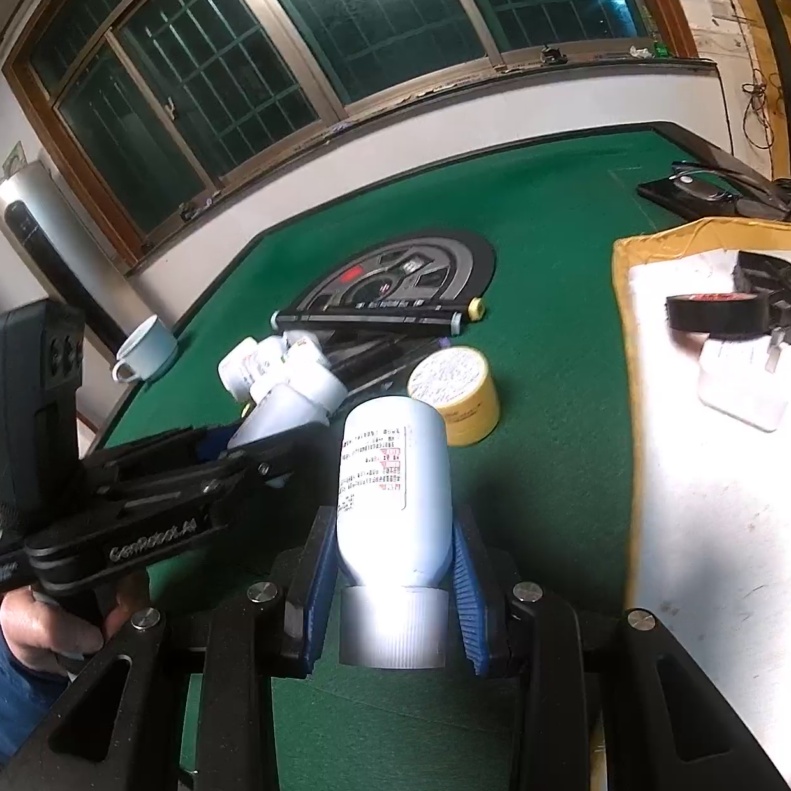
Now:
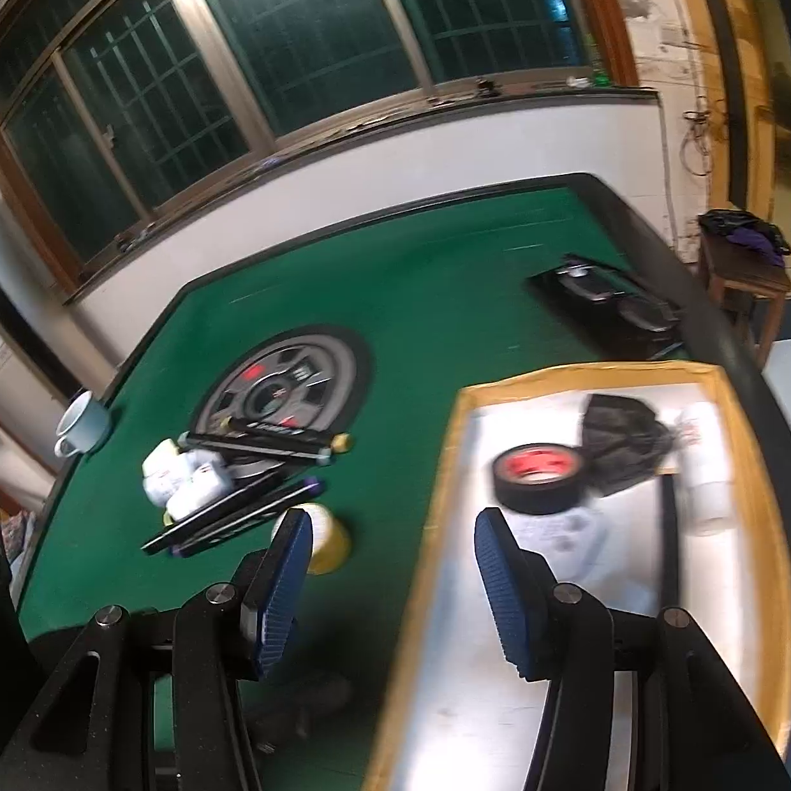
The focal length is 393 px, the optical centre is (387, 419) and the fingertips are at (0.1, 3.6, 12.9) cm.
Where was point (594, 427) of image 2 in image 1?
[754, 276]
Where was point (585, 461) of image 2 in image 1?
[761, 295]
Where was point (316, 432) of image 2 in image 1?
[443, 301]
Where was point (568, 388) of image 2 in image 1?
[716, 246]
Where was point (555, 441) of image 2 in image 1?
[717, 292]
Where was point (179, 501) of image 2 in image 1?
[266, 384]
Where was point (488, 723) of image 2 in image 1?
[725, 615]
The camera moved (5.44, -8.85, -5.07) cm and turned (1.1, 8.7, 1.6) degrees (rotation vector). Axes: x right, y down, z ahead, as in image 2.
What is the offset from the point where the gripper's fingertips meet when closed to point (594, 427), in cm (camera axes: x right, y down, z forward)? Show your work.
In image 1: (754, 276)
Lens distortion: too large to triangulate
Depth ≈ 21.7 cm
Right of the camera ≈ 12.7 cm
Down from the camera ≈ 0.5 cm
Offset = (right, down, depth) − fingertips = (12.7, 0.5, 21.7) − (0.1, 3.6, 12.9) = (12.6, -3.1, 8.8) cm
Would the fingertips close on that exact spot? no
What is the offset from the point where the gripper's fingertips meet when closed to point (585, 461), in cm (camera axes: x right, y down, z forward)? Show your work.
In image 1: (761, 295)
Lens distortion: too large to triangulate
Depth ≈ 20.3 cm
Right of the camera ≈ 11.3 cm
Down from the camera ≈ 2.4 cm
Offset = (right, down, depth) − fingertips = (11.3, 2.4, 20.3) − (0.1, 3.6, 12.9) = (11.2, -1.2, 7.4) cm
Would the fingertips close on that exact spot? no
